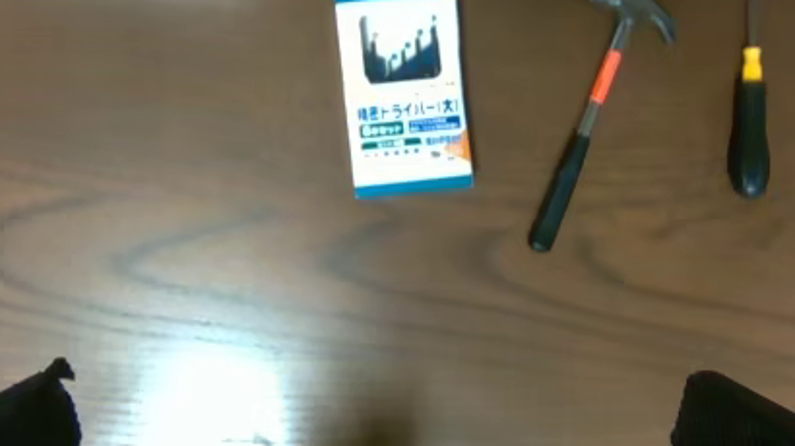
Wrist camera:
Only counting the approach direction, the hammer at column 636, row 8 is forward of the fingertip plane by 36.1 centimetres.
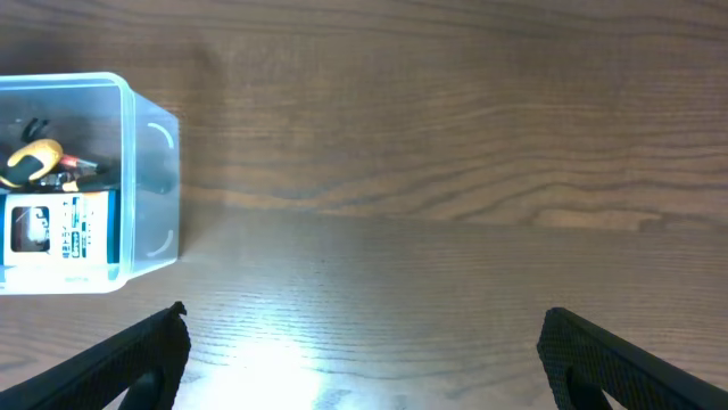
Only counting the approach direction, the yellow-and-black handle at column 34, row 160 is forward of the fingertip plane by 27.8 centimetres.
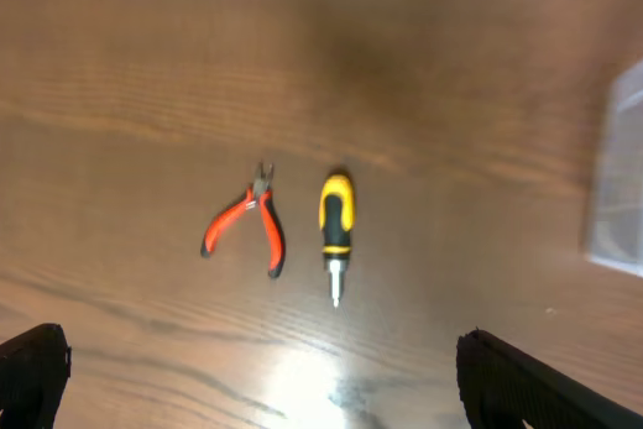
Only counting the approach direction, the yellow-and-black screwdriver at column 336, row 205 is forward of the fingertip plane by 24.9 centimetres.
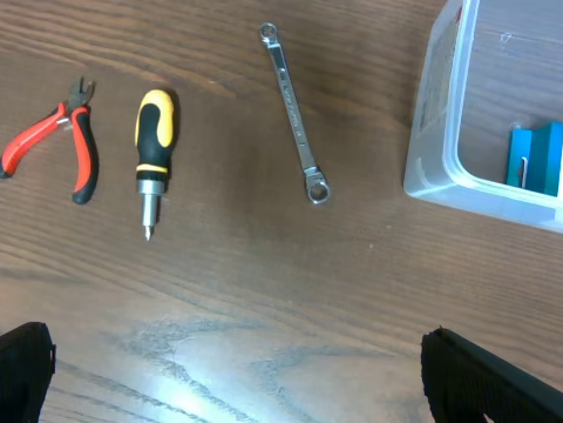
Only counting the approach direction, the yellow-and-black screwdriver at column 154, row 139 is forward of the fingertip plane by 22.4 centimetres.
